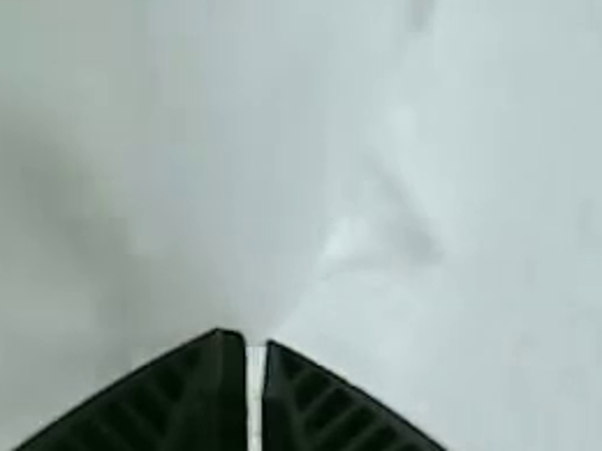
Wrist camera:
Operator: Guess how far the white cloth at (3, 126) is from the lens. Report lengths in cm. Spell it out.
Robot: Seventeen centimetres
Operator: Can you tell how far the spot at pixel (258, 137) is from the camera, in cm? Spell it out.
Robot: Eighteen centimetres
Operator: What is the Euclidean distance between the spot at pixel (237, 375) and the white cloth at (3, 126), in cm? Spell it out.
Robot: Seven centimetres
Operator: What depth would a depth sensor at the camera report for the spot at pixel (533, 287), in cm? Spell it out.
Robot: Eighteen centimetres
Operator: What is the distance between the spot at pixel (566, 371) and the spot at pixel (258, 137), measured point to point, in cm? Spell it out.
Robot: Seven centimetres
